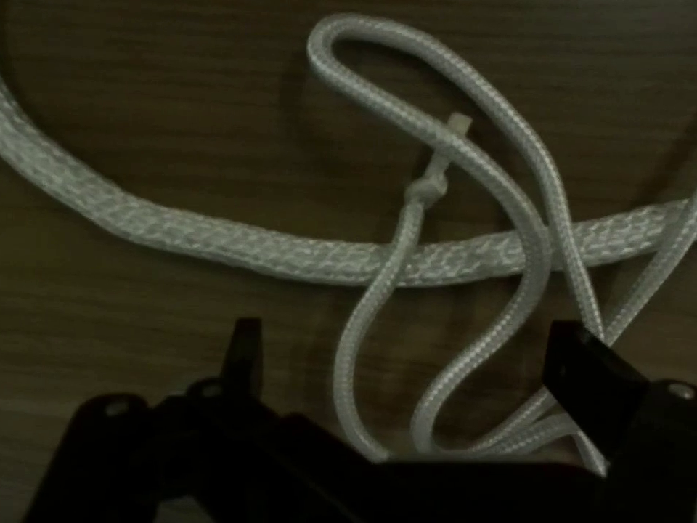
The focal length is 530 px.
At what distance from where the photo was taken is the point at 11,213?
169 mm

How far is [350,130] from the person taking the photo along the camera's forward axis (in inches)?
6.50

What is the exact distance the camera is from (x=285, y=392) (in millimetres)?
188

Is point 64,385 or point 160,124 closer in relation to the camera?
point 160,124

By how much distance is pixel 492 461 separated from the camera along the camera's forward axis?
9.8 centimetres

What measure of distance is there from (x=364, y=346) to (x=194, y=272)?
0.206 ft

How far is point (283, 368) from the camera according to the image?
0.608 ft

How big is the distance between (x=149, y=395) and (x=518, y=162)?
0.487 ft

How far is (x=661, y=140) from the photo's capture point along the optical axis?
0.169 meters

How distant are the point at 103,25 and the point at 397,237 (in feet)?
0.361

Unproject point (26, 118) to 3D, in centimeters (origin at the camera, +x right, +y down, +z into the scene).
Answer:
(-10.1, -4.5, 16.0)

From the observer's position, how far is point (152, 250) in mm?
174

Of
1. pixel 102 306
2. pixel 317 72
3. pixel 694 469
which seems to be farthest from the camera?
pixel 102 306

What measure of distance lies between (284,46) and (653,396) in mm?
131

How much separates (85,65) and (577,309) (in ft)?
0.574

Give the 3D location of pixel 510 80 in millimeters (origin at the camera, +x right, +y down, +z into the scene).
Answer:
(47, -54, 163)

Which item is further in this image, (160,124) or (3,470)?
(3,470)

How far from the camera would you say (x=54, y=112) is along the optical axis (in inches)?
6.35

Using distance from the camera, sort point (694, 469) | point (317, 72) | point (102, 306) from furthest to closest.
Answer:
point (102, 306) > point (317, 72) > point (694, 469)

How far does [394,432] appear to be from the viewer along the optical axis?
19.3 centimetres

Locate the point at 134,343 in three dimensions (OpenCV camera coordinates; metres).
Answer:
(-0.075, 0.029, 0.182)

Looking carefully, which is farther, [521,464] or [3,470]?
[3,470]

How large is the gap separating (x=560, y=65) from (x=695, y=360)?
108 millimetres
